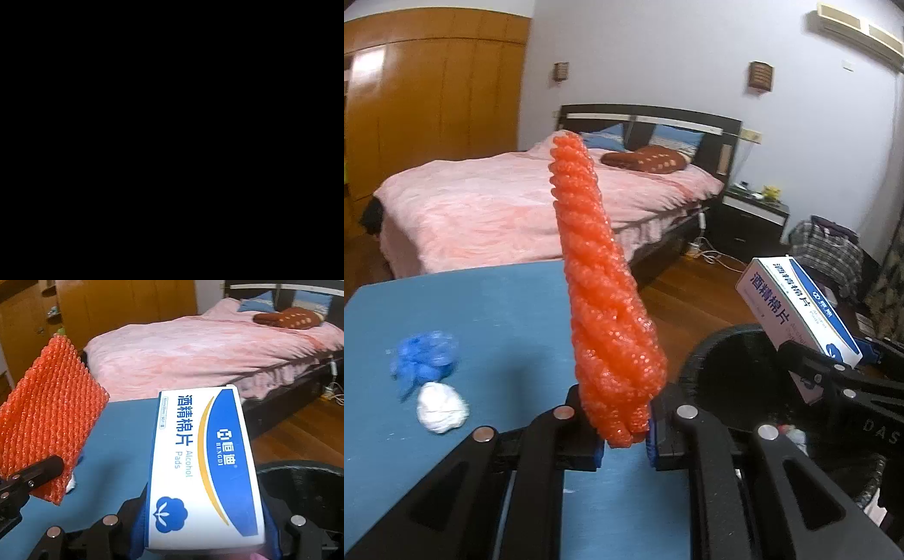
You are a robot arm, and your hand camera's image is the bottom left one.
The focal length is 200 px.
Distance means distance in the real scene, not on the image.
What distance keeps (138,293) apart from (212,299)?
119.6cm

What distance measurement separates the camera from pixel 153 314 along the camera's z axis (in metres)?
3.039

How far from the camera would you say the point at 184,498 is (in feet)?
0.289

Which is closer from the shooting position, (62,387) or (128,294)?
(62,387)

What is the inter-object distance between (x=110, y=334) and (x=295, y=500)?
73.90 inches

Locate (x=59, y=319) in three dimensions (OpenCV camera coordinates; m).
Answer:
(-1.850, -1.582, 2.547)

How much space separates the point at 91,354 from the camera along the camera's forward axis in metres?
1.217

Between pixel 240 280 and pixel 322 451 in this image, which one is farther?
pixel 240 280

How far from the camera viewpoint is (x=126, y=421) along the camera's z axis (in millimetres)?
495

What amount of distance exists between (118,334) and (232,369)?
1.294m

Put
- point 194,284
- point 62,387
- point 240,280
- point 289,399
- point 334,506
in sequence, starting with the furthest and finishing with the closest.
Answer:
point 194,284 → point 240,280 → point 289,399 → point 334,506 → point 62,387

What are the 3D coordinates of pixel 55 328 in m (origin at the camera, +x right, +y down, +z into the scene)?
(-1.918, -1.468, 2.592)

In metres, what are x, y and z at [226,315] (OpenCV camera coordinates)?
(0.540, -1.131, 1.912)

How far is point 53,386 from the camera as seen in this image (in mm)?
163

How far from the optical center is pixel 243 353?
83.6 centimetres

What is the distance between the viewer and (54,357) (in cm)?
16.4

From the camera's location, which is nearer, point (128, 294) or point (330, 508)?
point (330, 508)

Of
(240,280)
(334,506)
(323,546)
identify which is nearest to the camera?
(323,546)

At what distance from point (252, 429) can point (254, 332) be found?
584 mm

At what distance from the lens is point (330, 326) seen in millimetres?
1214

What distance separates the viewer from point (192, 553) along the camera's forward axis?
77mm

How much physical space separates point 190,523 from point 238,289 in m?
2.920

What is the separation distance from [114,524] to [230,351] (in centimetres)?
88.3
